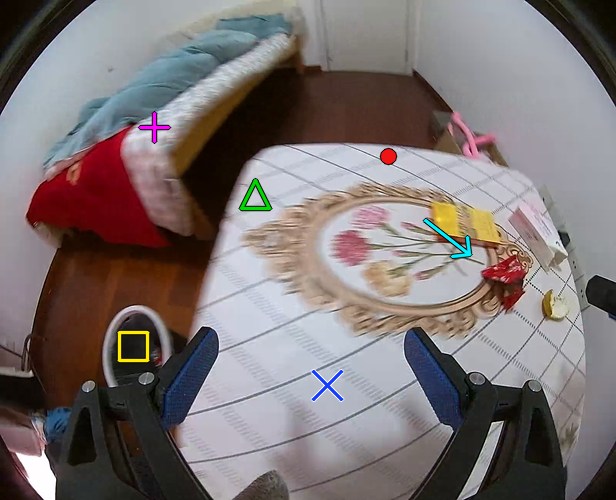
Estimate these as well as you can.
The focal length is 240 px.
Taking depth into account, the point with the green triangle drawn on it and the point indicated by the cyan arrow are 0.301 m apart.
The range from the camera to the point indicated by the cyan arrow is 0.245 m.
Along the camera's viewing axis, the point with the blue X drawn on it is 0.199 m out.
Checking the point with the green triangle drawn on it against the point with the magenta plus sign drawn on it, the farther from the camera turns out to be the point with the magenta plus sign drawn on it.
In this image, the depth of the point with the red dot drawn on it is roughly 0.343 m.
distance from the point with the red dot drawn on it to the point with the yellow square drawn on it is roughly 0.738 m
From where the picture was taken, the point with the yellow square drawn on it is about 0.477 m away.
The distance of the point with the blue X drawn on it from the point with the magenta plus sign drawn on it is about 0.702 m.
